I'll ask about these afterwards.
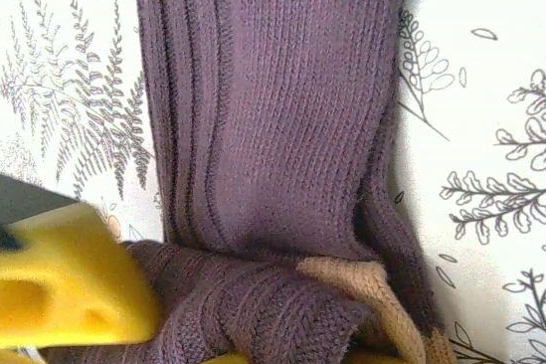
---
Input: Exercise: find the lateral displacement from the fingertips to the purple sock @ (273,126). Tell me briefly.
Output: Probably 0.6 centimetres to the left.
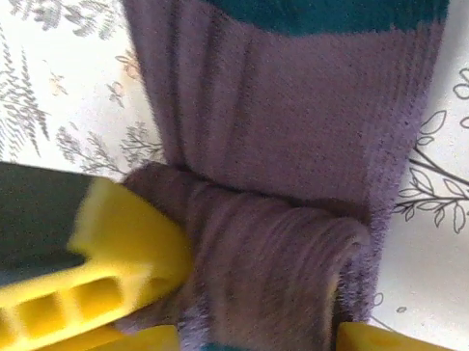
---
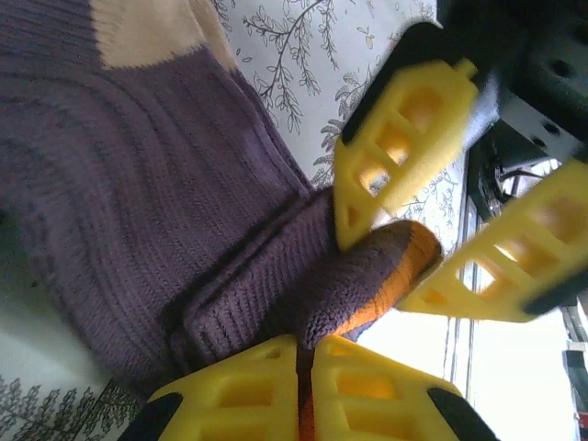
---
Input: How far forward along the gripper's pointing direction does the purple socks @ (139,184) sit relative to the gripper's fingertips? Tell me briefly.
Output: About 1.6 centimetres.
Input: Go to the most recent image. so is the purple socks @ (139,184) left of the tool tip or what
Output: Yep.
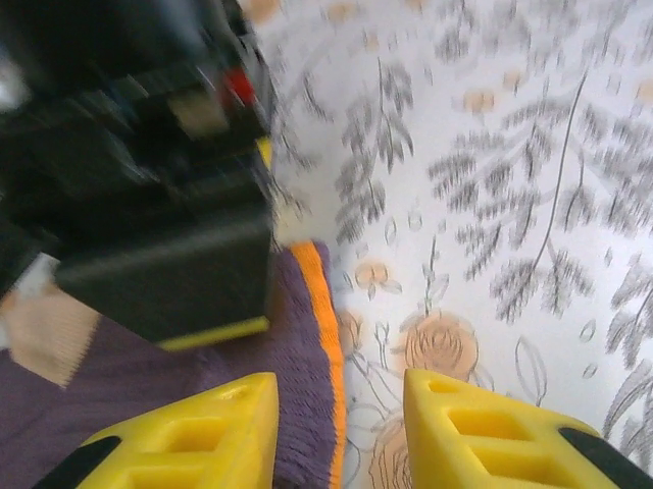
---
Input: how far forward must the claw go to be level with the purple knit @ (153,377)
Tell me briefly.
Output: 5.2 centimetres forward.
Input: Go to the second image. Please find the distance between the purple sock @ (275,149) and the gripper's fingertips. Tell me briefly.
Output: Looks like 5.2 centimetres.
